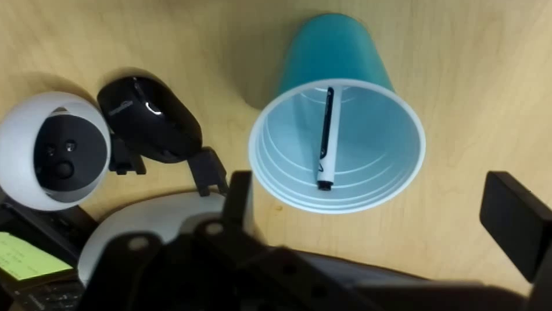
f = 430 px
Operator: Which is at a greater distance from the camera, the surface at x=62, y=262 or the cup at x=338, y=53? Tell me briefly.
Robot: The surface at x=62, y=262 sits farther back.
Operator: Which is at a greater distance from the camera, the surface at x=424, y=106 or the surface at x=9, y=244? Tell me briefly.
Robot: The surface at x=9, y=244 sits farther back.
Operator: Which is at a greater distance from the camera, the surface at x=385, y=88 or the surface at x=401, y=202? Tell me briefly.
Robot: The surface at x=401, y=202 sits farther back.
